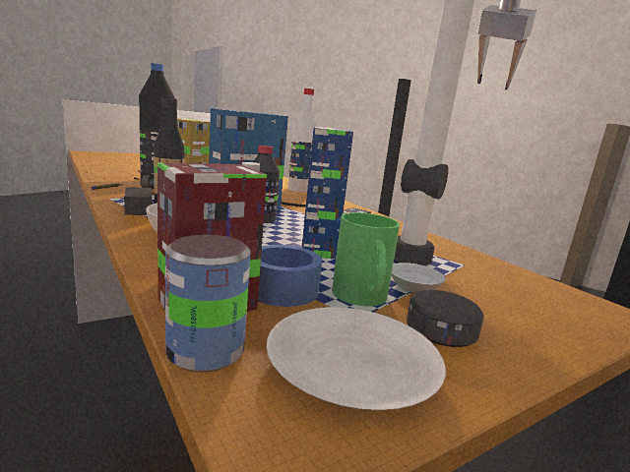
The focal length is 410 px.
<question>Quick one: depth of the bottle at [301, 146]?
A) 2477 mm B) 5078 mm C) 589 mm D) 1208 mm</question>
<answer>D</answer>
<question>Quick one: depth of the box at [326, 190]?
A) 237 mm B) 1104 mm C) 396 mm D) 661 mm</question>
<answer>D</answer>
<question>Quick one: depth of the bowl at [416, 276]?
A) 634 mm B) 179 mm C) 336 mm D) 1194 mm</question>
<answer>A</answer>
<question>Quick one: depth of the mug at [364, 258]?
A) 515 mm B) 265 mm</question>
<answer>A</answer>
<question>Quick one: depth of point [266, 282]?
A) 822 mm B) 503 mm C) 308 mm D) 1343 mm</question>
<answer>B</answer>
